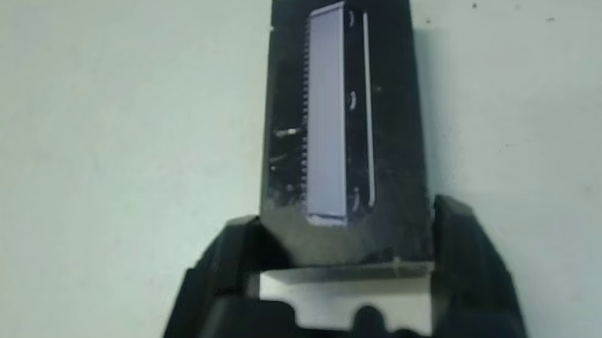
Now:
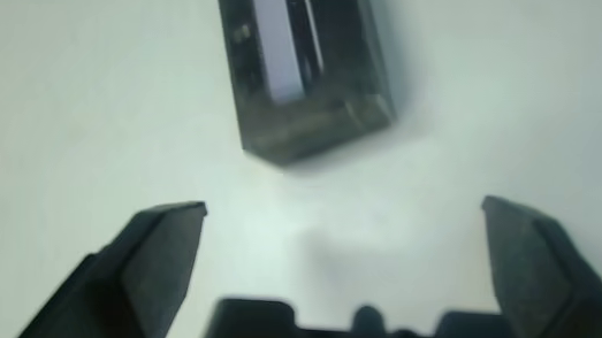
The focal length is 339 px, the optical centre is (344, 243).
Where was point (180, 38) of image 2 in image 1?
[209, 114]
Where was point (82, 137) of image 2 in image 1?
[59, 185]
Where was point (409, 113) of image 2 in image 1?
hidden
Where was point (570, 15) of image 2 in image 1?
out of view
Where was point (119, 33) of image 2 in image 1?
[138, 86]
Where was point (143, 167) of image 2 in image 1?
[127, 242]
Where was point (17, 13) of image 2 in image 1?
[23, 23]
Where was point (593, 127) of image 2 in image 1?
out of view
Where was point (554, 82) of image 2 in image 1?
out of view
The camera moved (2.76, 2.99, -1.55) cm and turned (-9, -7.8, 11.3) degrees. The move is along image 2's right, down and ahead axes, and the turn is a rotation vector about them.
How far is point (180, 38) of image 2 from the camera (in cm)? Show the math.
In image 1: (209, 114)
Lens distortion: small
With the camera's turn undone = (209, 114) rotated by (9, 7.8, -11.3) degrees = (225, 83)
Parallax in x = 225 - 180 = 45 px
Pixels from centre = 225 - 344 = -119 px
Depth = (focal length × move right - pixels from centre × move ahead) / parallax = (339 × 2.76 - (-119) × (-1.55)) / 45 = (935.64 - 184.45) / 45 = 751.19 / 45 = 16.7 cm
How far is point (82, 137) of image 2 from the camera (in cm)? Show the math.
In image 1: (59, 185)
Lens distortion: small
With the camera's turn undone = (59, 185) rotated by (9, 7.8, -11.3) degrees = (114, 187)
Parallax in y = 187 - 137 = 50 px
Pixels from centre = 187 - 243 = -56 px
Depth = (focal length × move down - pixels from centre × move ahead) / parallax = (339 × 2.99 - (-56) × (-1.55)) / 50 = (1013.61 - 86.8) / 50 = 926.81 / 50 = 18.5 cm
